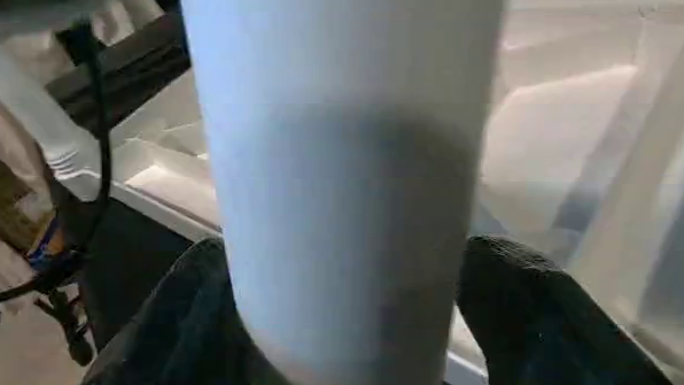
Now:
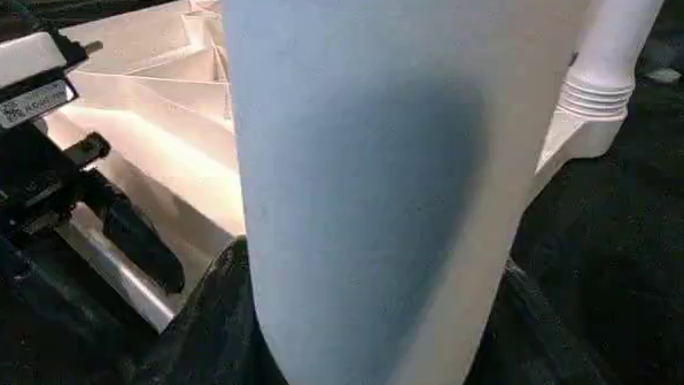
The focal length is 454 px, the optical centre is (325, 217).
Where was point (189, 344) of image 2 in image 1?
on the gripper
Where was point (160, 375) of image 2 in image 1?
on the gripper
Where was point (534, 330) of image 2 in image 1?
on the gripper
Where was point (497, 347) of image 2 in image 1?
on the gripper
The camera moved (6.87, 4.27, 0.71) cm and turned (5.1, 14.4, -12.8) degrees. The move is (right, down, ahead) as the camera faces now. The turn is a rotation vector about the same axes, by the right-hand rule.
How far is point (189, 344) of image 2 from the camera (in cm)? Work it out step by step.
In image 1: it moves with the camera, so can't triangulate
Depth by eye: about 6.5 cm
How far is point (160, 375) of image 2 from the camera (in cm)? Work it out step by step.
In image 1: it moves with the camera, so can't triangulate
Depth by eye: about 6.0 cm
